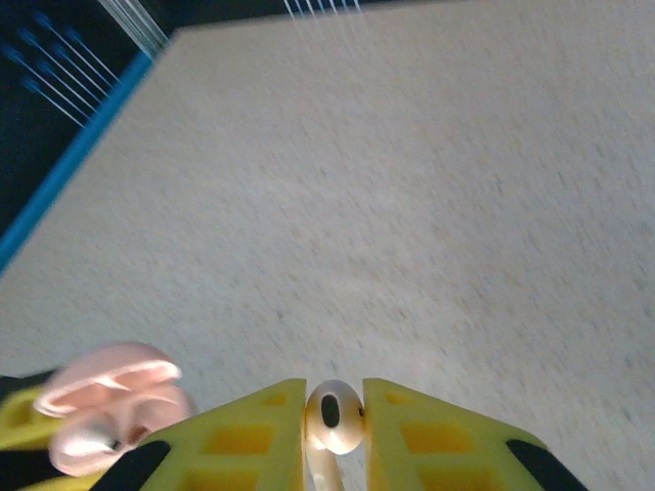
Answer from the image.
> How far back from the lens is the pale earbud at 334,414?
8.3 cm
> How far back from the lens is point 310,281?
35.9 cm
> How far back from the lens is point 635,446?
22.6 cm
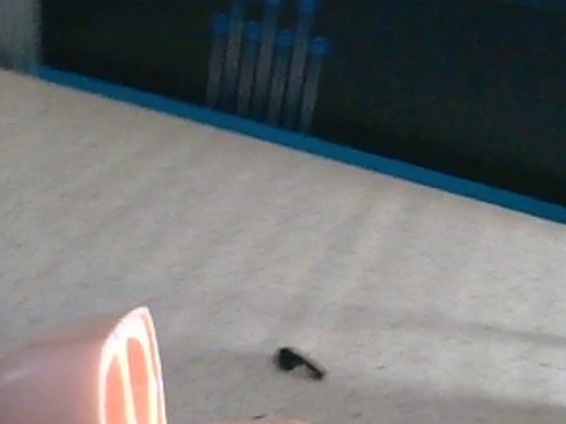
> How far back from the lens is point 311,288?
54.0 cm
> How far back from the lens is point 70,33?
86.9 cm
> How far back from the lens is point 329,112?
79.7 cm
